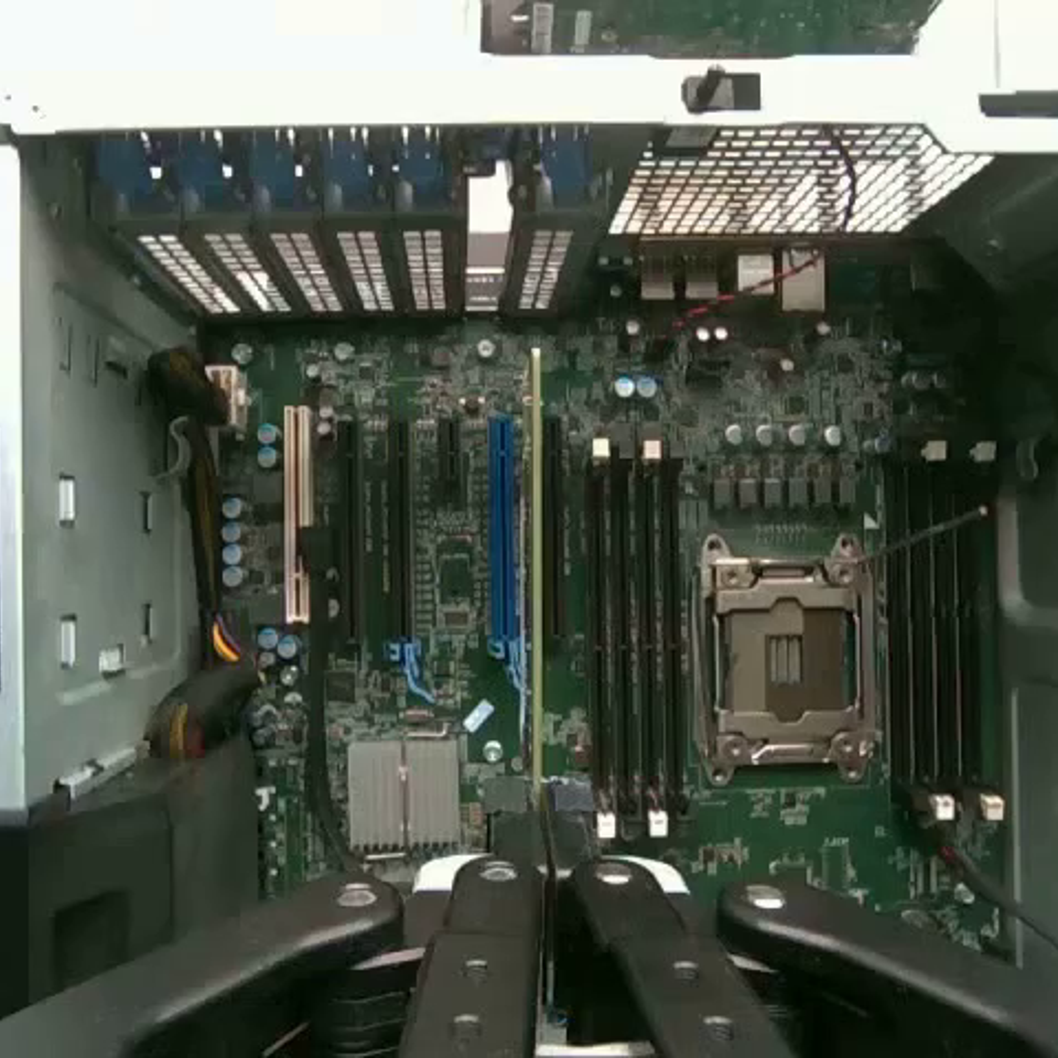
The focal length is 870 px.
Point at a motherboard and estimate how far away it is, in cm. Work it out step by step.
Position in the image: (735, 673)
Edges: (247, 645), (993, 603)
Size in pixels = √((993 − 247)² + (645 − 603)²) = 747 px
Actual size ≈ 31.0 cm
Distance = focal length × actual size ÷ size in pixels = 870 × 31.0 ÷ 747 = 36.1 cm
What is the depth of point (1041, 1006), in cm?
8.0
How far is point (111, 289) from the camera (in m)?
0.272
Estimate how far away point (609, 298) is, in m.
0.366
